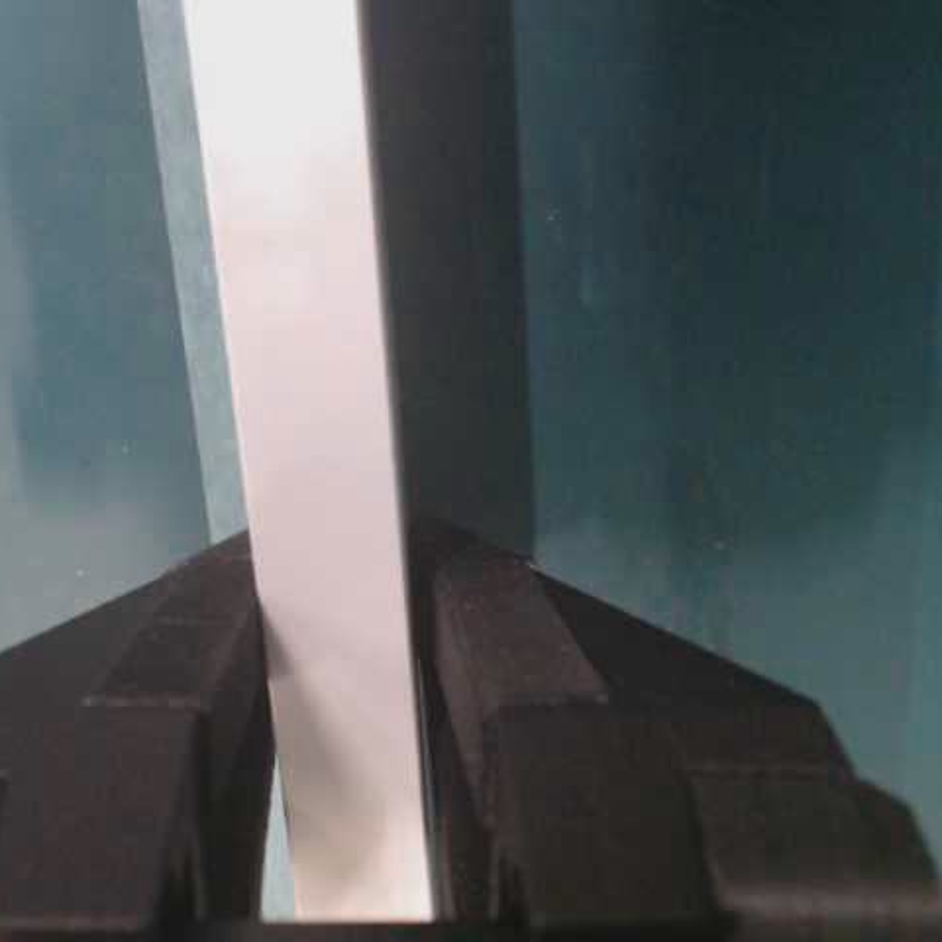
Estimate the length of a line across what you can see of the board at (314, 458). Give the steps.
Real span: about 1.5 cm
Endpoints: (240, 465), (395, 451)
Apparent span = sqrt((395 - 240)^2 + (465 - 451)^2) = 156 px
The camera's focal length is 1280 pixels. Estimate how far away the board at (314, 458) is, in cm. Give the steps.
Distance from the camera = focal length * real span / apparent span = 1280 * 1.5 / 156 = 12.3 cm
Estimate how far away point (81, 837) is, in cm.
7.4
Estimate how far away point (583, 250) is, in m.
0.156
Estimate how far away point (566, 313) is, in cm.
15.9
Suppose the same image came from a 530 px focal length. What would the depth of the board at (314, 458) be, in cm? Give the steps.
Distance from the camera = focal length * real span / apparent span = 530 * 1.5 / 156 = 5.1 cm
